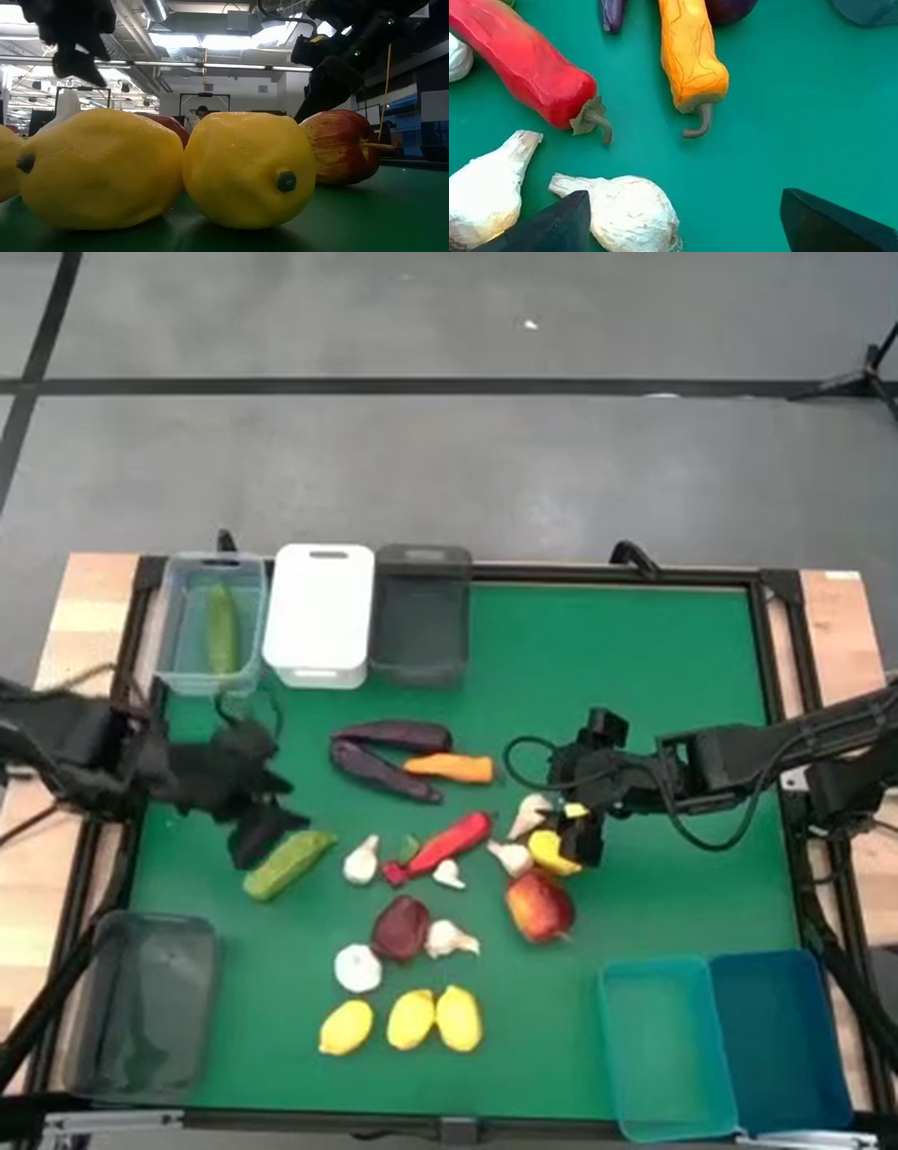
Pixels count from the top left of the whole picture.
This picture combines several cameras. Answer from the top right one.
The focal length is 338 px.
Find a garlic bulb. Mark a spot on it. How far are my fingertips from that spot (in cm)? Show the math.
Where the fingertips would meet: pixel (683, 208), depth ≈ 10.9 cm
Garlic bulb: pixel (626, 217), depth ≈ 15.2 cm
Ahead = object depth - fingertip depth = 15.2 - 10.9 = 4.3 cm
Right of the fingertips ≈ -2.2 cm
Down from the fingertips ≈ 1.1 cm
Straight-line distance = √(ahead² + right² + down²) = √(4.3² + (-2.2)² + 1.1²) = 5.0 cm
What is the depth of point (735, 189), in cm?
20.3
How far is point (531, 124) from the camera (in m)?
0.203
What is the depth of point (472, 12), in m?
0.195
